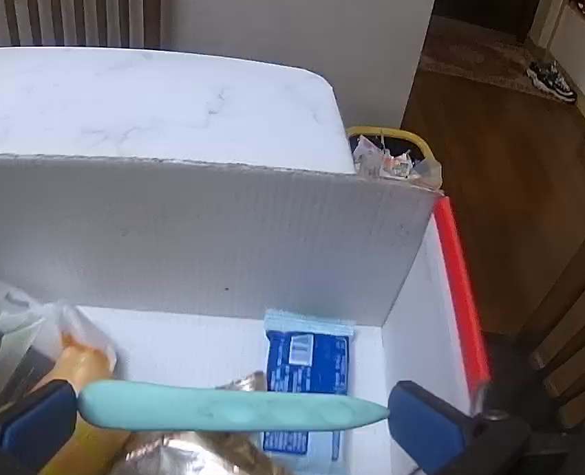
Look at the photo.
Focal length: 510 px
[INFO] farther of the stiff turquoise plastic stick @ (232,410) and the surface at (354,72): the surface at (354,72)
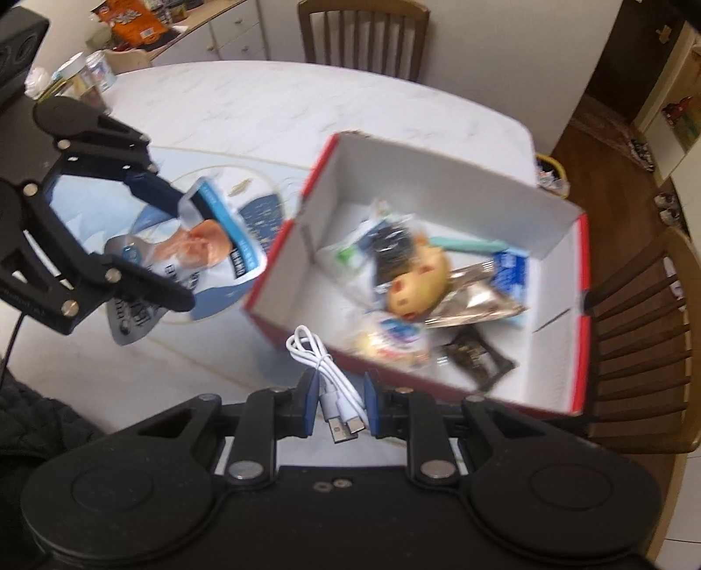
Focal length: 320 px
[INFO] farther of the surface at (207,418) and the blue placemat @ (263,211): the blue placemat @ (263,211)
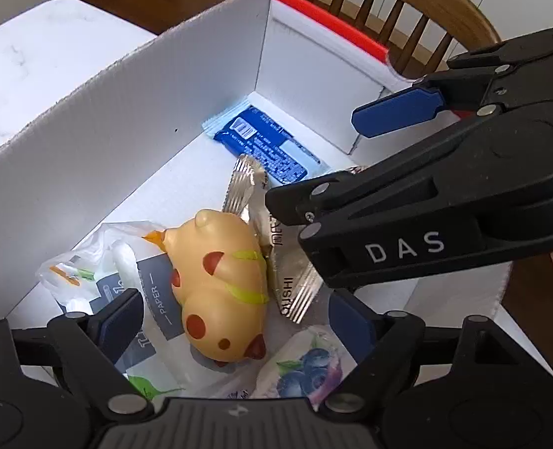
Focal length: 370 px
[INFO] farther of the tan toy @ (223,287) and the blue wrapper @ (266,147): the blue wrapper
